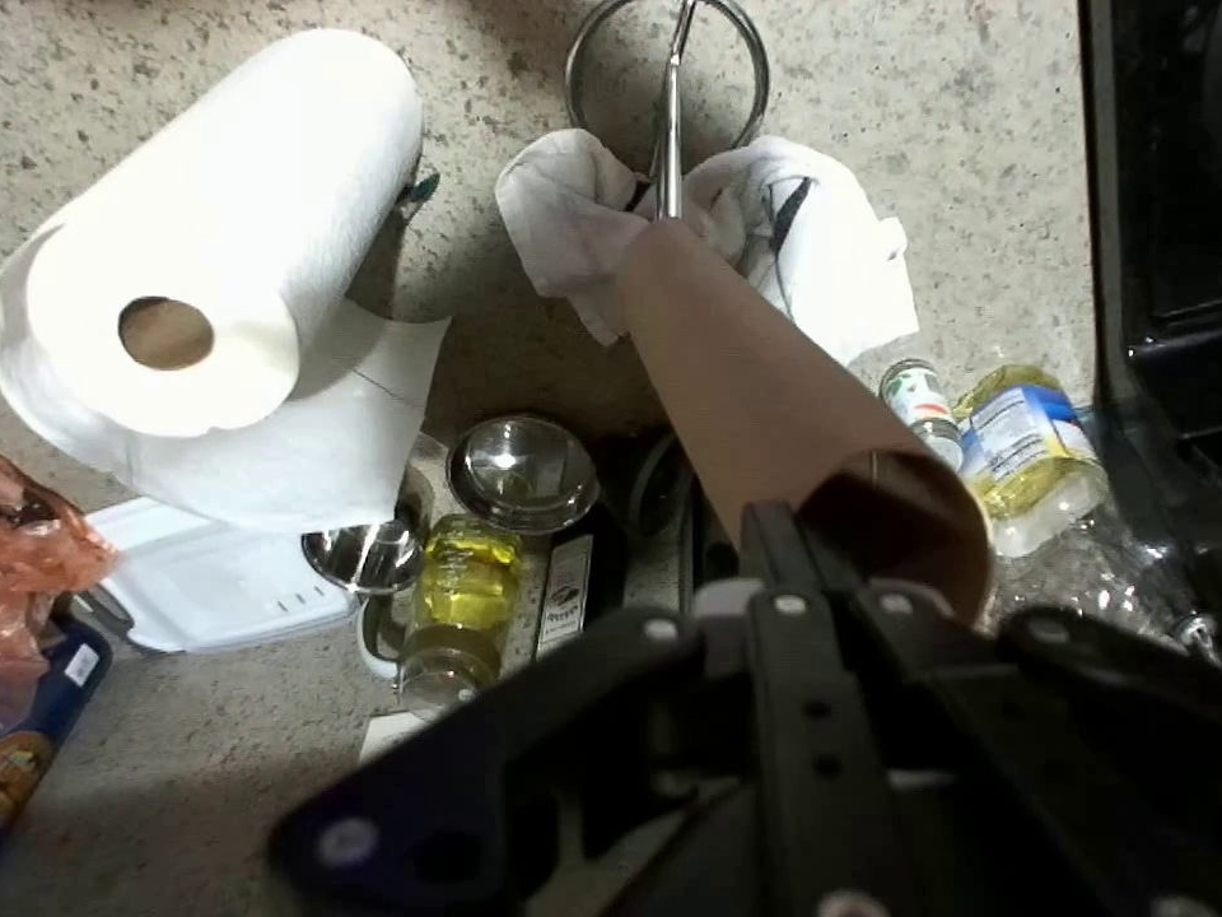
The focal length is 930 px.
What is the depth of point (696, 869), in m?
0.085
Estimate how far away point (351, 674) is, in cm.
86.1
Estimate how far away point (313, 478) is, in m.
0.541
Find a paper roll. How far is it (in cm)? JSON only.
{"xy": [231, 392], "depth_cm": 44.3}
